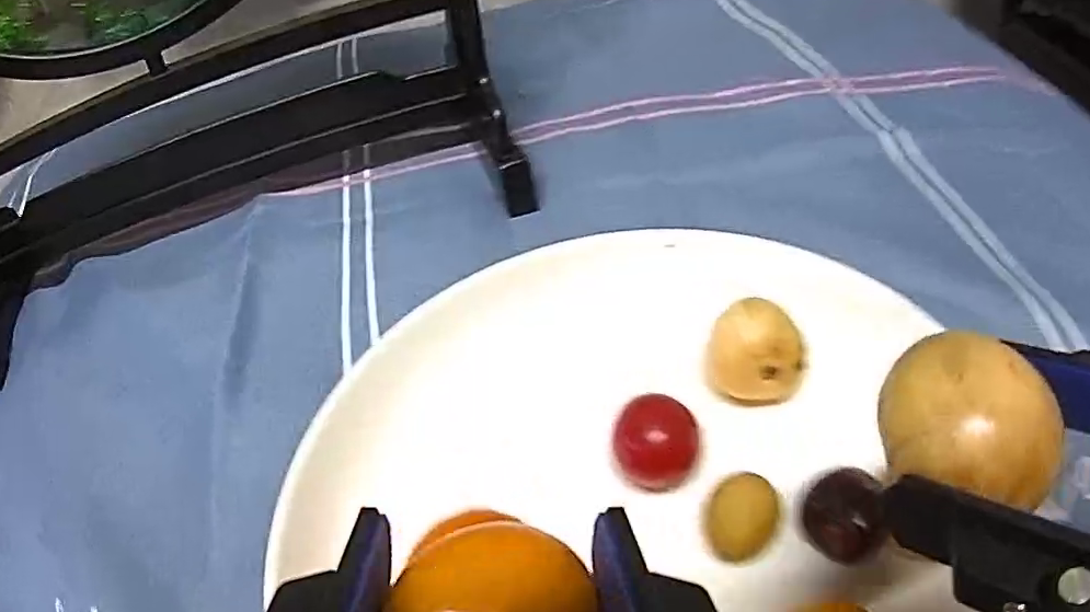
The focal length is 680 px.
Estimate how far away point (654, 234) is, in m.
0.27
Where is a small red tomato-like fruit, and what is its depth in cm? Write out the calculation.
Location: (655, 440)
Edge pixels: (656, 394), (656, 491)
Size in pixels = 491 - 394 = 97 px
Real size: about 3.1 cm
Depth = focal length * real size / size in pixels = 680 * 3.1 / 97 = 21.7 cm
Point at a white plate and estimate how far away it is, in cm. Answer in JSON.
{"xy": [491, 401], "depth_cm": 25.1}
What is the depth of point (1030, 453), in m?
0.10
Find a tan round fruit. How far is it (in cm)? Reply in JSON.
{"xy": [753, 346], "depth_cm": 21.9}
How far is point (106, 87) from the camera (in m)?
0.91
